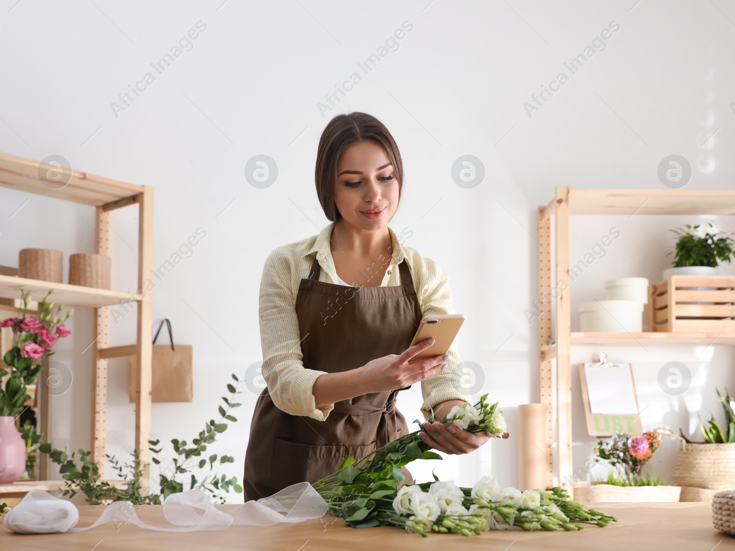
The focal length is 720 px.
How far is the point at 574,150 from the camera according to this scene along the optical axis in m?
3.14

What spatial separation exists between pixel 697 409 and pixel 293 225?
6.11ft

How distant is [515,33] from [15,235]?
227 cm

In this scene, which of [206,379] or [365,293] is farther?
[206,379]

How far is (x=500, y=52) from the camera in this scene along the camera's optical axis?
3.22 m

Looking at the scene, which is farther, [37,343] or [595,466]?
[595,466]

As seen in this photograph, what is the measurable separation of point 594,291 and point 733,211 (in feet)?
2.15

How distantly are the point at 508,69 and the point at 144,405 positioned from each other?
209 cm

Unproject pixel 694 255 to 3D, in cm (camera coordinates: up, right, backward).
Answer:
(8, 131, -287)

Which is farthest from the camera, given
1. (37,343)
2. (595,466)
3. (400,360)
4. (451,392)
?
(595,466)

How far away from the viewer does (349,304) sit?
5.52 ft

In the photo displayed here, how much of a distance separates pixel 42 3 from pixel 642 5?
8.50 ft

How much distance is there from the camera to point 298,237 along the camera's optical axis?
10.1 ft

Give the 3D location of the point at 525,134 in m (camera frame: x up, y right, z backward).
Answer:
(0.62, 0.69, -3.15)

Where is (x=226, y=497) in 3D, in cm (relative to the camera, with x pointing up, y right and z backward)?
(-90, -57, -291)

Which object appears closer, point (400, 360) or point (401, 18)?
point (400, 360)

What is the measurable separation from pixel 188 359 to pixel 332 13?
1.64 metres

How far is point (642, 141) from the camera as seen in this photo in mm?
3162

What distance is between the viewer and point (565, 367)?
267 centimetres

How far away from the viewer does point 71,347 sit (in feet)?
9.34

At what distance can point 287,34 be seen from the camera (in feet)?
10.4

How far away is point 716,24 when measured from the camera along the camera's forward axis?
3.24 meters

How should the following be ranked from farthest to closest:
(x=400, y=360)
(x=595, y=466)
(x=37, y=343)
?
(x=595, y=466)
(x=37, y=343)
(x=400, y=360)
